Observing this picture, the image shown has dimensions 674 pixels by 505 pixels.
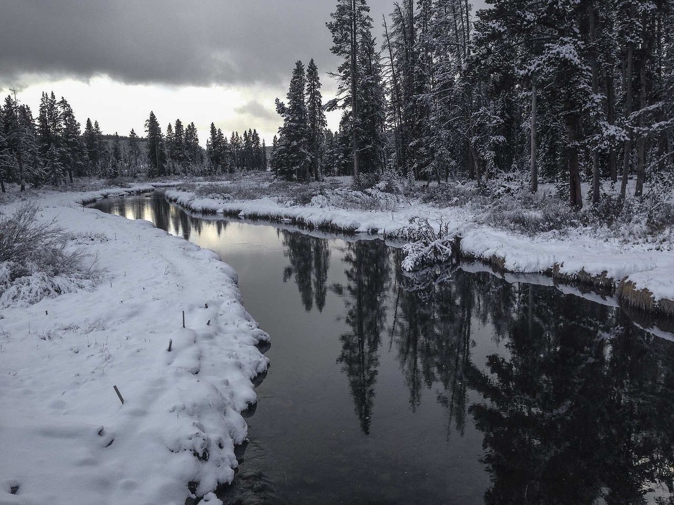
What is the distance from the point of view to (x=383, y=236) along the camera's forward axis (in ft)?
63.4

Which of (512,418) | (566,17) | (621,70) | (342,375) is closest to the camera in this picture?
(512,418)

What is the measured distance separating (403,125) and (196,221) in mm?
20065

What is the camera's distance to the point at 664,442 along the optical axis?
494 cm

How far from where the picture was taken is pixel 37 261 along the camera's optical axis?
1002 cm

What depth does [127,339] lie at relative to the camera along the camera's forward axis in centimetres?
646

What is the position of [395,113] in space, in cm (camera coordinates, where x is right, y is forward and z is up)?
(554, 3659, 1326)

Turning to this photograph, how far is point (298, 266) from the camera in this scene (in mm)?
14852

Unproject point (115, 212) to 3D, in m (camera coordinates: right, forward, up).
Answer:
(-18.23, 31.64, 3.27)

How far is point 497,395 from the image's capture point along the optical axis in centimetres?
616

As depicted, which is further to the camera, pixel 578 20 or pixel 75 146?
pixel 75 146

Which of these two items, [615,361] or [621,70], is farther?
[621,70]

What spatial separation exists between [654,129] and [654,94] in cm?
1232

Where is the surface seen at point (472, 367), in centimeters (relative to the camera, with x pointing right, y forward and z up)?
(250, 710, -214)

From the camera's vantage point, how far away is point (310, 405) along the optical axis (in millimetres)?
5992

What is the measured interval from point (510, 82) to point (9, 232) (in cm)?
1738

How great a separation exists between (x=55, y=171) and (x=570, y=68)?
206 feet

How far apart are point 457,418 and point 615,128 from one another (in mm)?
12730

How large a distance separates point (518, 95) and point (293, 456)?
84.1ft

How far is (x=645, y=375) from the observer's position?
21.5ft

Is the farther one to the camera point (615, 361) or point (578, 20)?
point (578, 20)

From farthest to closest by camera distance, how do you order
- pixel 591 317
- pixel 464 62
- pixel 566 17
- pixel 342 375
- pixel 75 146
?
pixel 75 146, pixel 464 62, pixel 566 17, pixel 591 317, pixel 342 375

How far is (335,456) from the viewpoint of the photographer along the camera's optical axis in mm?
4828
